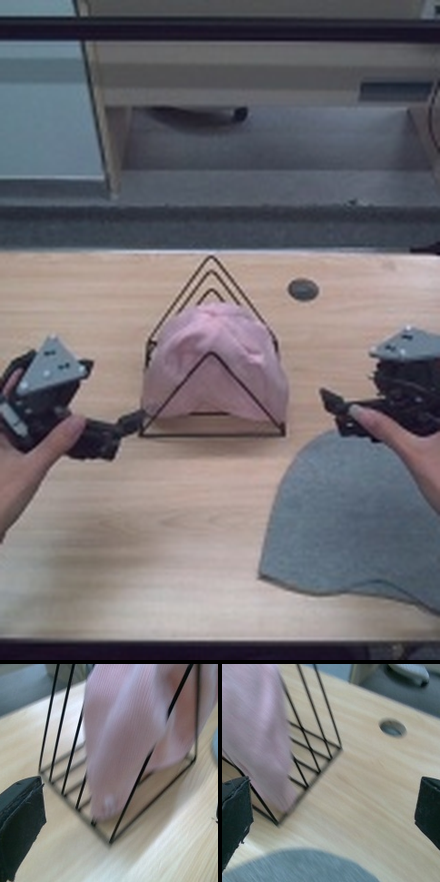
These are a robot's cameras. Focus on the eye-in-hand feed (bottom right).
Does the rack at (315, 749) appear deeper in the image than the surface at (359, 690)?
no
Please report the distance between the lens and the surface at (411, 702). I need it in mm. Roughly is fine.
About 1515 mm.
What's the camera depth reading for the surface at (337, 759) in mm? Roughly is fine.
I'd say 309 mm.
Give me the range from the camera to the surface at (433, 752). I need it in mm. Roughly is fine.
The camera is 344 mm from the surface at (433, 752).
What is the depth value of the surface at (315, 856) in mm? Roughly is fine.
I'd estimate 213 mm.
At what distance from the camera does the surface at (235, 699) appear in mm? Roughly is fine.
140 mm.
What's the z-distance of the surface at (418, 680) from the camera in mm? Roughly is fine.
The camera is 1670 mm from the surface at (418, 680).
